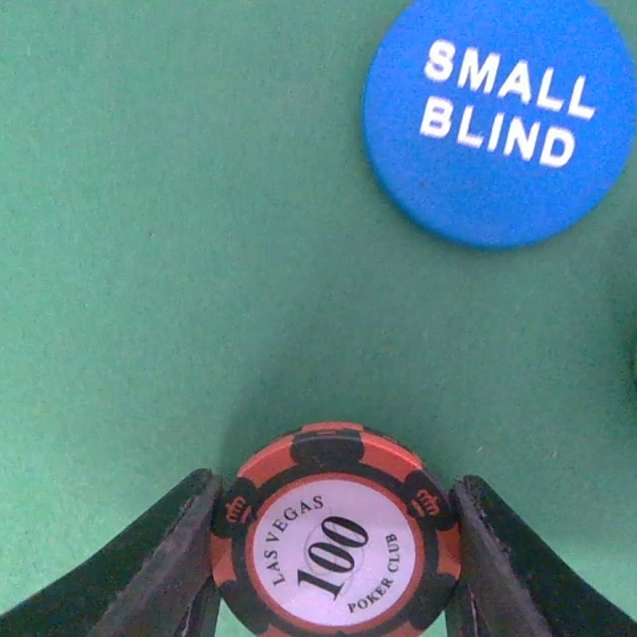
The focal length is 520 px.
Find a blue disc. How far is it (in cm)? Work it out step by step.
Location: (502, 102)
Endpoints: (364, 124), (636, 124)
Apparent span = 636 - 364 = 272 px
Physical span ≈ 4.8 cm
Depth = focal length * physical span / apparent span = 520 * 4.8 / 272 = 9.2 cm
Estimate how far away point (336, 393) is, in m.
0.10
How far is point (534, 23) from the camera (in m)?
0.09
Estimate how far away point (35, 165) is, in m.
0.10
